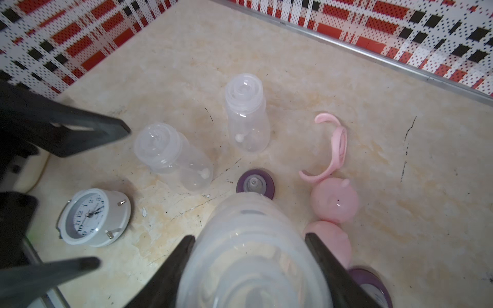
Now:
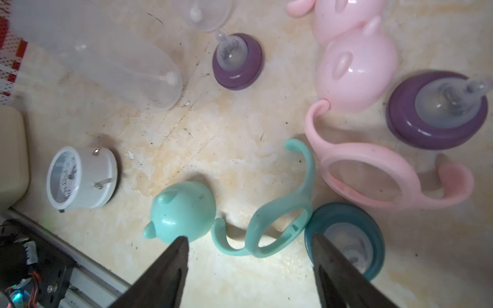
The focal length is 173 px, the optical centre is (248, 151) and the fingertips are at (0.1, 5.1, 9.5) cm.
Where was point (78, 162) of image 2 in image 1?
[106, 209]
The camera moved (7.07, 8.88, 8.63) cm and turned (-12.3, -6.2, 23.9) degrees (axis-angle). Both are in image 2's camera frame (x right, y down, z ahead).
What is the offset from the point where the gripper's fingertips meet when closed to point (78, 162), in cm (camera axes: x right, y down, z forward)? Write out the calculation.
Same point in image 1: (106, 209)
Lens distortion: small
Corrected for the turn = (106, 209) rotated by (12.3, 6.2, -23.9) degrees = (166, 209)
Disparity in x = 166 - 78 = 88 px
Pixels from centre = 166 - 248 = -82 px
Depth = (focal length * move right - pixels from centre * move ahead) / disparity = (173 * 7.07 - (-82) * 8.63) / 88 = (1223.11 - (-707.66)) / 88 = 1930.77 / 88 = 21.9 cm
Right of the camera = (x - centre x) * depth / focal length = (78 - 248) * 21.9 / 173 = -21.5 cm
Down from the camera = (y - centre y) * depth / focal length = (162 - 151) * 21.9 / 173 = 1.4 cm
From the fingertips = (right, down, depth) - fingertips = (-21.5, 1.4, 21.9) - (0.1, 5.1, 9.5) = (-21.6, -3.7, 12.4) cm
Would the fingertips close on that exact spot? no
